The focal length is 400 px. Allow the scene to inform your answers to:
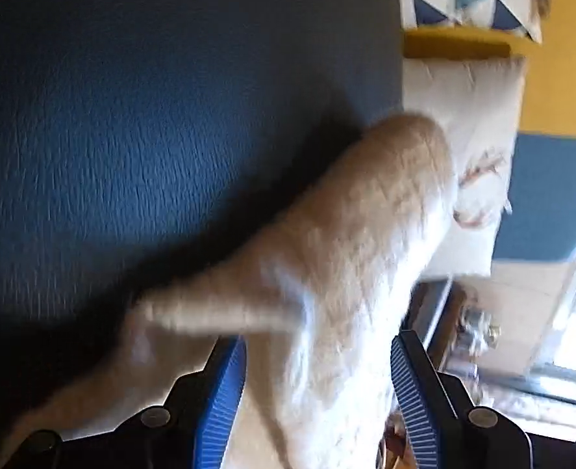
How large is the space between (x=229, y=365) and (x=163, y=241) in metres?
0.041

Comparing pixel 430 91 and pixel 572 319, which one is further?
pixel 572 319

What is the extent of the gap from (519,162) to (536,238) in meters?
0.238

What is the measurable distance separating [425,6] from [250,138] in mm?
566

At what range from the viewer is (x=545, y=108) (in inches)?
25.80

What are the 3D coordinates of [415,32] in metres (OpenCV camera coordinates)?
(0.231, -0.376, 0.644)

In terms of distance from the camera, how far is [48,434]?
0.230 feet

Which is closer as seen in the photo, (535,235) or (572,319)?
(535,235)

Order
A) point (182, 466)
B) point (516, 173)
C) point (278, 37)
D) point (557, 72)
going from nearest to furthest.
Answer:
point (182, 466) < point (278, 37) < point (557, 72) < point (516, 173)

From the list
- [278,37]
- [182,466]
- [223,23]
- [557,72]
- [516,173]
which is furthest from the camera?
[516,173]

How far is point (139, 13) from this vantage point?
91 mm

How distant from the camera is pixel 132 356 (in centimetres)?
10.2

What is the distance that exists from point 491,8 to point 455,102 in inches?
7.23

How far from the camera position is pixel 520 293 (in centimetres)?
126.5

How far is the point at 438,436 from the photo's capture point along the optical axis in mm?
74

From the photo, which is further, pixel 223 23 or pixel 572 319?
pixel 572 319

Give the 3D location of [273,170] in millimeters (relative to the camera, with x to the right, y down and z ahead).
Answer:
(-6, -25, 158)

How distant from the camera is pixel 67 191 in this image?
3.34 inches

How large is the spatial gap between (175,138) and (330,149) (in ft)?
0.333

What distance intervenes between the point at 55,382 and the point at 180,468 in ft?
0.144

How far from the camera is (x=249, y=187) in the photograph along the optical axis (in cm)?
14.6

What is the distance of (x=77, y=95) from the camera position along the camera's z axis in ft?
0.269

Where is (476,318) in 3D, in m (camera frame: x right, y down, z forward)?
(0.672, 0.302, 1.289)
